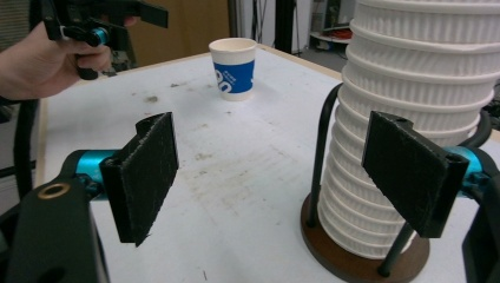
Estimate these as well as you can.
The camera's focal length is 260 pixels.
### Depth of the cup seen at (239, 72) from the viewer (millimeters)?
424 mm

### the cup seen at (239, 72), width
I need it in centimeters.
6.3 cm

